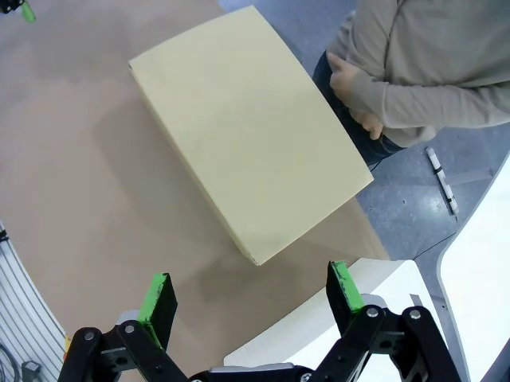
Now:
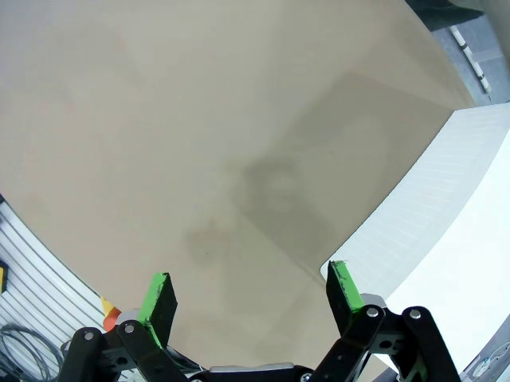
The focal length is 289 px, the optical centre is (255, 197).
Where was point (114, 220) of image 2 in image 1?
[87, 290]
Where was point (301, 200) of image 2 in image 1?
[215, 309]
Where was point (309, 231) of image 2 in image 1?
[218, 330]
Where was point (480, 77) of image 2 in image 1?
[450, 199]
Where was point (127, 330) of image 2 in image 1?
on the gripper
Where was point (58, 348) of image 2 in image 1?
[19, 364]
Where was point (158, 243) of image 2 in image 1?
[114, 313]
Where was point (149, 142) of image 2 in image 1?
[121, 246]
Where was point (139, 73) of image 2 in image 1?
[123, 197]
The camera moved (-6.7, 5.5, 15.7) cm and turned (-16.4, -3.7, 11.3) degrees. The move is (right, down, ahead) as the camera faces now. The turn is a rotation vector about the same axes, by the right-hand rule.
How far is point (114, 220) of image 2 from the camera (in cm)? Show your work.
Match in image 1: (87, 290)
Lens distortion: too large to triangulate
Estimated depth ~ 31.7 cm
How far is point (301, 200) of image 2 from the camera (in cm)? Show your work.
Match in image 1: (215, 309)
Lens distortion: too large to triangulate
Estimated depth ~ 34.3 cm
